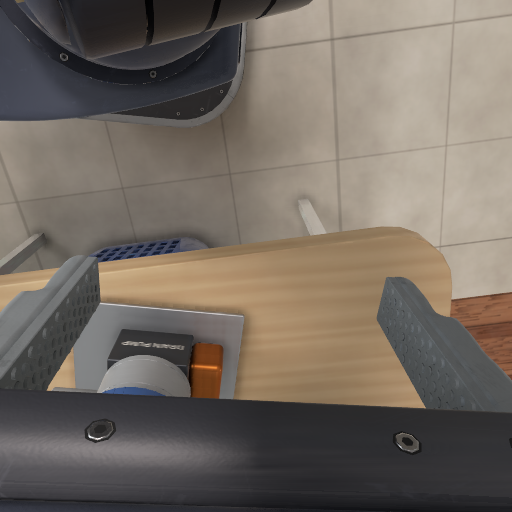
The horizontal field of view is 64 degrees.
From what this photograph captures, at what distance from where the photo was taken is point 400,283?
15.7 centimetres

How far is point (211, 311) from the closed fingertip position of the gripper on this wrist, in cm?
23.0

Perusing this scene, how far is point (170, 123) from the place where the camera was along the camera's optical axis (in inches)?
34.04

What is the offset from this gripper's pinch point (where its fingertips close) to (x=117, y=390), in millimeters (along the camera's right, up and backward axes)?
(-95, -84, -135)

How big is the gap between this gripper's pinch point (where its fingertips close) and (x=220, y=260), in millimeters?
210

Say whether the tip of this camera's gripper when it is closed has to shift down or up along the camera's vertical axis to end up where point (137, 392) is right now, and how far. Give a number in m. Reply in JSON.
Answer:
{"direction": "down", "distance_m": 0.085}

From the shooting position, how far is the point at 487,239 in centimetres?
126.9

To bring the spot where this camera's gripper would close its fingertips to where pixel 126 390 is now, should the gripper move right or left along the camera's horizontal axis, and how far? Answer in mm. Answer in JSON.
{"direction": "left", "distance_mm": 88}

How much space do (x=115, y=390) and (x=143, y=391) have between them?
0.066 ft

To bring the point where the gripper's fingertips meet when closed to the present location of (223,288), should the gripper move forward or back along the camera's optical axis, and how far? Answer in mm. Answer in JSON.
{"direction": "forward", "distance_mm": 219}

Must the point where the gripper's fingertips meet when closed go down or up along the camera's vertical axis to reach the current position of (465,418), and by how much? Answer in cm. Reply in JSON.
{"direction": "down", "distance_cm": 1.7}

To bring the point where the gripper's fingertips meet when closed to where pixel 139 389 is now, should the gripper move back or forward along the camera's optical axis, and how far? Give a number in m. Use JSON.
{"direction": "forward", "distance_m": 0.137}

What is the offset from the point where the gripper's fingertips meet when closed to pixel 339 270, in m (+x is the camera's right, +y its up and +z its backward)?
(0.082, 0.000, -0.216)

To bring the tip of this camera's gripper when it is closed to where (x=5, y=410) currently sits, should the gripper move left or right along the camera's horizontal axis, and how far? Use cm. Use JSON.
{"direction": "left", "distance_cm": 3.6}

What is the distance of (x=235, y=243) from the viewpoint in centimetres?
124.6

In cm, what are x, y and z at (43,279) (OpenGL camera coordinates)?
(-19.3, -2.1, -37.5)

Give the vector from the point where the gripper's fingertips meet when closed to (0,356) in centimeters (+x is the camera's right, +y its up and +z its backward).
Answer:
(-5.6, -1.1, 6.5)

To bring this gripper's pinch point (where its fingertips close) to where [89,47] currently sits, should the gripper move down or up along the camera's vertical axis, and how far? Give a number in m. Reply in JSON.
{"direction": "up", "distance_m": 0.080}

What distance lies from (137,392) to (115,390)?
0.017 m
